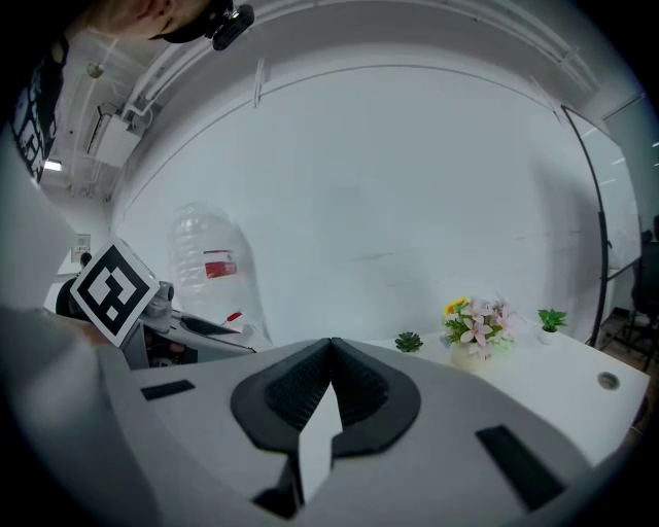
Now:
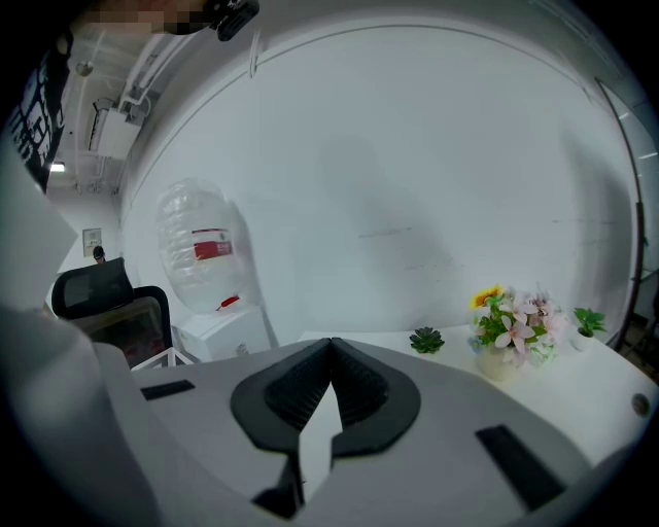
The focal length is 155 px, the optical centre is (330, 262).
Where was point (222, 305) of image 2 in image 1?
[228, 319]
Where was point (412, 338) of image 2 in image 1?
[396, 341]
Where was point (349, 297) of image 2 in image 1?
[343, 311]
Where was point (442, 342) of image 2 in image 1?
[421, 343]
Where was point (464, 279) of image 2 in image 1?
[439, 292]
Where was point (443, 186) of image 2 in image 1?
[418, 217]
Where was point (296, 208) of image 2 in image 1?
[296, 234]
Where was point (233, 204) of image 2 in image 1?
[237, 226]
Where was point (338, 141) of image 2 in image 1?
[333, 178]
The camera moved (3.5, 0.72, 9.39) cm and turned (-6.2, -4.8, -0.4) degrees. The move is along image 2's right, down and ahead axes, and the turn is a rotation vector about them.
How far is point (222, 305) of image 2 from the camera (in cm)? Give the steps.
Match in image 1: (228, 319)
Lens distortion: too large to triangulate
Depth by eye ≈ 50.1 cm
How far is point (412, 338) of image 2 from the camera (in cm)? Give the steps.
Match in image 1: (396, 341)
Lens distortion: too large to triangulate
Depth by eye ≈ 30.7 cm
